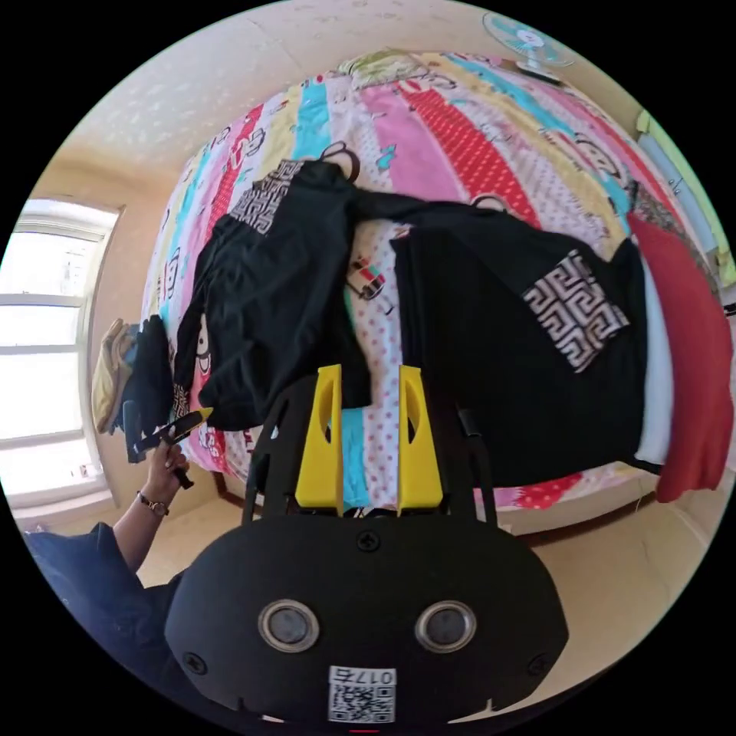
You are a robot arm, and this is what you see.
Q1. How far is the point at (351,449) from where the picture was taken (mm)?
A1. 269 mm

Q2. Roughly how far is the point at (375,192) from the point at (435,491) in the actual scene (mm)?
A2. 362 mm

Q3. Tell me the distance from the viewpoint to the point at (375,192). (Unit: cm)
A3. 25.1 cm

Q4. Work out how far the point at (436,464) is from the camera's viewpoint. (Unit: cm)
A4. 6.9 cm

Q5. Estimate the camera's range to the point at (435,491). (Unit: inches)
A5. 2.4 in

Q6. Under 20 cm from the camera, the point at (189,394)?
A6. no

